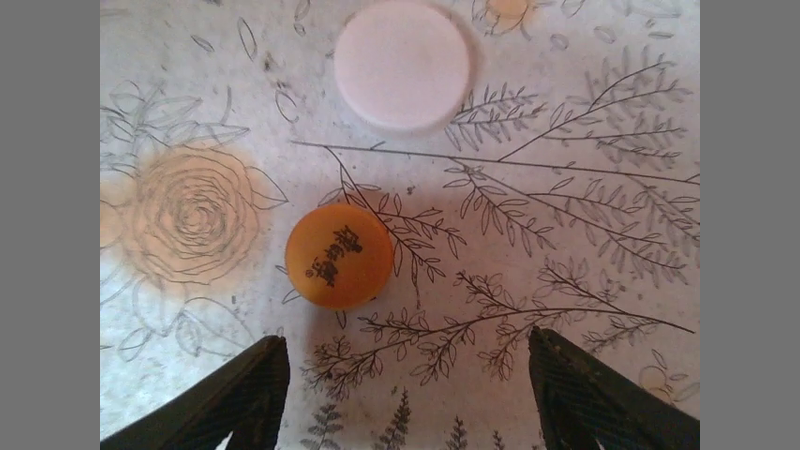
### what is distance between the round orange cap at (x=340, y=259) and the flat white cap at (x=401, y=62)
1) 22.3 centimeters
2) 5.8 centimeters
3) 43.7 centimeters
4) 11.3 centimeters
2

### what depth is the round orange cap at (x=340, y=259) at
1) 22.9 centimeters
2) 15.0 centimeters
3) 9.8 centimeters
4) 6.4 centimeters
3

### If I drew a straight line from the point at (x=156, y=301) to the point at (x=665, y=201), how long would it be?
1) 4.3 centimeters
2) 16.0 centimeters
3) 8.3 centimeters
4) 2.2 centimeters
2

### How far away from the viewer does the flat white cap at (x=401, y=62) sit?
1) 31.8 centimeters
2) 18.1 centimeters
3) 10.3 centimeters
3

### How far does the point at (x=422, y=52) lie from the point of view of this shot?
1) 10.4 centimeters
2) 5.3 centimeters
1

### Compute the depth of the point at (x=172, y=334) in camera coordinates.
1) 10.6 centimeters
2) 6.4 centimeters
1

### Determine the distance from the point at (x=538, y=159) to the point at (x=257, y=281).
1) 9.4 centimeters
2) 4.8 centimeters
1

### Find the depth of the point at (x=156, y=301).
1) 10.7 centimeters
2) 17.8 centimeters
1

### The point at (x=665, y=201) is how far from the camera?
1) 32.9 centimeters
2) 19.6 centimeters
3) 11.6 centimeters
3

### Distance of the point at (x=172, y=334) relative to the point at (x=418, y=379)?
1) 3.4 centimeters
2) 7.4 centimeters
2

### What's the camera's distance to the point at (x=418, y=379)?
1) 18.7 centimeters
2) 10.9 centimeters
2

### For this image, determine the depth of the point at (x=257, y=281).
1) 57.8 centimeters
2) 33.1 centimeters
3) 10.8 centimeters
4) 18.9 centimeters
3

